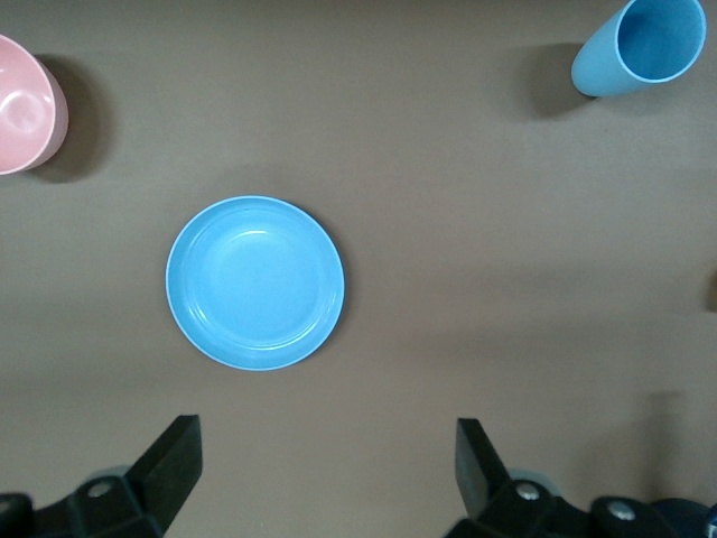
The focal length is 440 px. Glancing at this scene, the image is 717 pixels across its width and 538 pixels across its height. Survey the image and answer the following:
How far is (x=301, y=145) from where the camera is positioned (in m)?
0.485

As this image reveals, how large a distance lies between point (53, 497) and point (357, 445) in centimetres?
39.7

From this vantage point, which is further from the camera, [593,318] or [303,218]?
[593,318]

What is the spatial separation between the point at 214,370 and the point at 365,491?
0.806ft

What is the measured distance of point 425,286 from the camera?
1.673ft

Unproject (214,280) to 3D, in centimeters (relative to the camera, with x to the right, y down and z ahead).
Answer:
(-17.1, 1.2, 50.5)

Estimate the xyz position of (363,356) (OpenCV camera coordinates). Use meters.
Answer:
(0.003, 0.104, 0.524)

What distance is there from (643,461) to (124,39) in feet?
2.602

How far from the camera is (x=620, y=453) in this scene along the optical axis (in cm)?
54.4

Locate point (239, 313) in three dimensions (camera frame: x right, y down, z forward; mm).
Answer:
(-144, 50, 511)

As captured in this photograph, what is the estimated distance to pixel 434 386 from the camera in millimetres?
529

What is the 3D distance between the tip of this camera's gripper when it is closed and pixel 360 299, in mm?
350

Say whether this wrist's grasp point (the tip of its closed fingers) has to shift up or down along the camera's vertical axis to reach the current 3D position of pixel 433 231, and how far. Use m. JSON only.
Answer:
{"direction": "up", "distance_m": 0.105}

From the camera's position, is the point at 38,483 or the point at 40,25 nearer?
the point at 40,25

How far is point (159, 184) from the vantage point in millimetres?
491

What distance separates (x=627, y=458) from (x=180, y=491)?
1.958 ft

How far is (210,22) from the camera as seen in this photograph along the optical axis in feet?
1.522

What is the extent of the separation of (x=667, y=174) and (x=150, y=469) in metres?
0.577

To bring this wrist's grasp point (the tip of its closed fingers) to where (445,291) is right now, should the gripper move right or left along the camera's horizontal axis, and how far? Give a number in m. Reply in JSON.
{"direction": "right", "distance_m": 0.110}

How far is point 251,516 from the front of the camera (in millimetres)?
556

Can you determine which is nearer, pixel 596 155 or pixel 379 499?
pixel 596 155

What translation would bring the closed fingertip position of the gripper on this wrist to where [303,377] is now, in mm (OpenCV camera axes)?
(-60, 70, 364)

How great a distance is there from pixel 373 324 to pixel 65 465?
43.1 cm

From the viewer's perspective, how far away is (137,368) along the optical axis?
20.67 inches

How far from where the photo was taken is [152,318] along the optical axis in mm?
516
